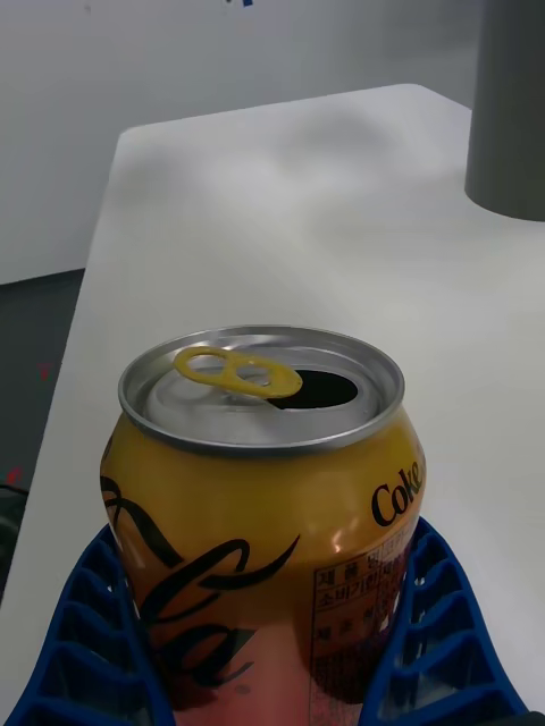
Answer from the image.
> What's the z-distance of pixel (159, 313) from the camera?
roughly 40.9 centimetres
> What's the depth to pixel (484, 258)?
roughly 43.3 centimetres
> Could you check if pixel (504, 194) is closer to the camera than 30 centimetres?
no
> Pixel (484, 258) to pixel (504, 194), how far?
roughly 9.6 centimetres
